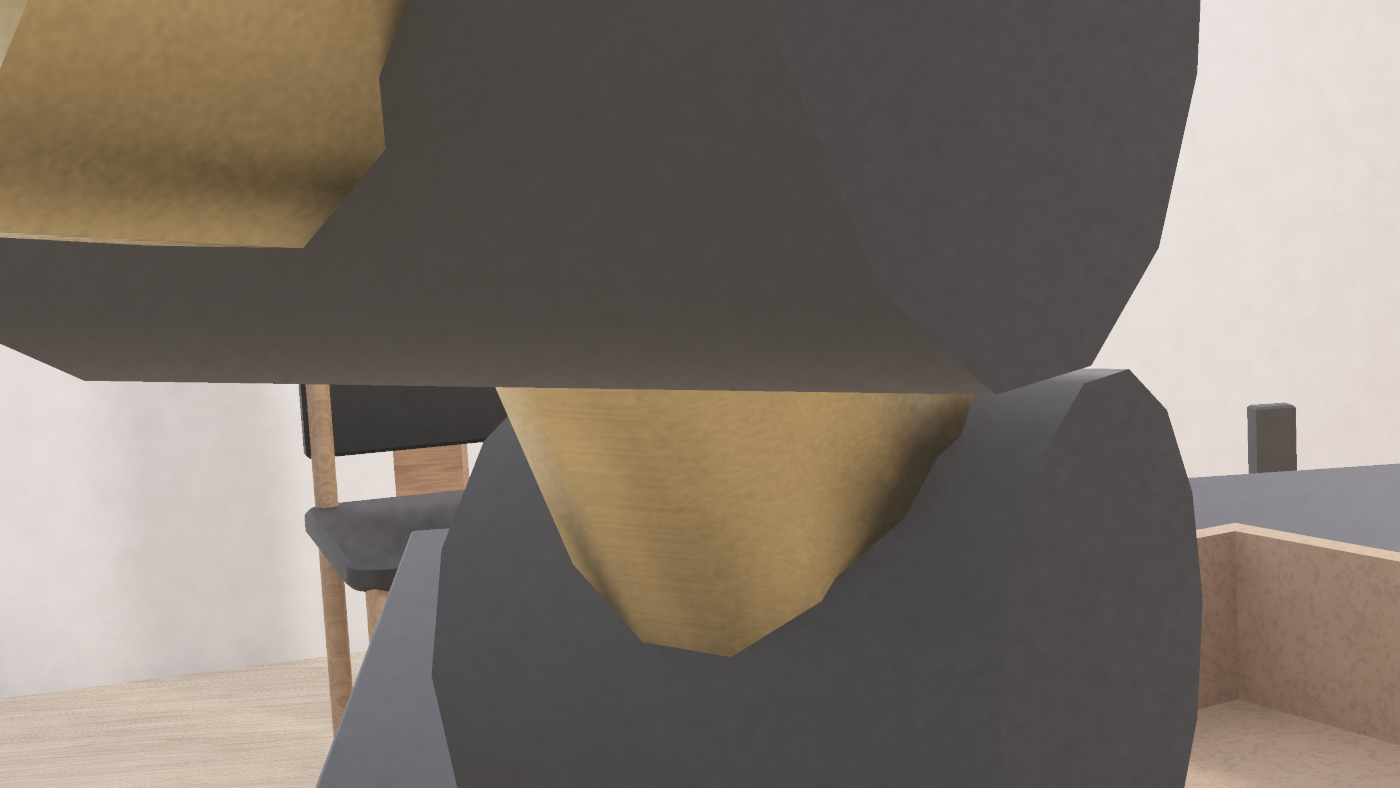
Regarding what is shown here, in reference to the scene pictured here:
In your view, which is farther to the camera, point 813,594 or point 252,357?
point 813,594

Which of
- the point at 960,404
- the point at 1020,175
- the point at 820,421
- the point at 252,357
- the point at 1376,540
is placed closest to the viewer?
the point at 1020,175

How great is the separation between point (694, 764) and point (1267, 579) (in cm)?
51.6

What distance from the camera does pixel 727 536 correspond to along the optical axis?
1.002 feet

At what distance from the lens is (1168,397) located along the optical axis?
3.98 metres

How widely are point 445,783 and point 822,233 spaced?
65.4cm

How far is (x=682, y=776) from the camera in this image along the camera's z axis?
0.33 meters

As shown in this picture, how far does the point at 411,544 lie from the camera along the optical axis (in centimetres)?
127.4

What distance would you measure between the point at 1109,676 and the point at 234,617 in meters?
3.23

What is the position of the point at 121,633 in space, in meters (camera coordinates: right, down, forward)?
(-1.012, 0.419, 3.358)

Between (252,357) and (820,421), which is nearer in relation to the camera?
(252,357)

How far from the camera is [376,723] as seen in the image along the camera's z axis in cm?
85.4

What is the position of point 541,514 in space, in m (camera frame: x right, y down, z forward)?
(-0.029, 0.022, 0.347)

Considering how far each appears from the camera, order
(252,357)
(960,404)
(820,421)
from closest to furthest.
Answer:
(252,357) → (820,421) → (960,404)

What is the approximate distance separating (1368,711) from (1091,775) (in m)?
0.47

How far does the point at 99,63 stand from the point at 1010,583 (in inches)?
7.68

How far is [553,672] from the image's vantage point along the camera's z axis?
1.108 ft

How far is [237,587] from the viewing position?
341.5 centimetres

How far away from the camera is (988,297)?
159 millimetres

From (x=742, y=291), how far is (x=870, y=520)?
165 millimetres

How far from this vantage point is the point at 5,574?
3.29 meters

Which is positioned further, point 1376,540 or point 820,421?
point 1376,540

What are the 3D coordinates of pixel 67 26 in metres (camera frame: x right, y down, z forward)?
(-0.042, -0.024, 0.126)
